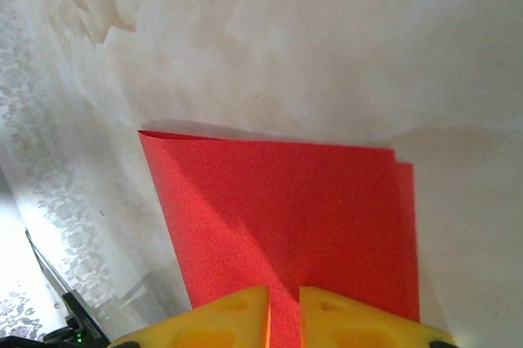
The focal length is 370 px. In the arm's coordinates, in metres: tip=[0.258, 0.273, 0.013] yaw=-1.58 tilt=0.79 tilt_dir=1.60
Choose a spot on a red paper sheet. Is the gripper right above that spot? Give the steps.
Red paper sheet: pixel (281, 215)
Spot straight below the gripper: (292, 300)
Error right in the image ≈ -0.004 m
Error up in the image ≈ 0.025 m
Image right, in the arm's axes = (cos(yaw), sin(yaw)) = (cos(-1.58), sin(-1.58)) = (-0.009, -1.000)
Image up, in the arm's axes = (-sin(yaw), cos(yaw)) = (1.000, -0.009)
Move = error right × image right + error up × image up = -0.004 × (-0.009, -1.000) + 0.025 × (1.000, -0.009) = (0.025, 0.004) m
Target = tip + move = (0.258, 0.273) + (0.025, 0.004) = (0.283, 0.277) m
Distance to move = √(0.025² + 0.004²) = 0.025 m
Lined up (within 0.02 m)? 0.025 ≥ 0.02, so no
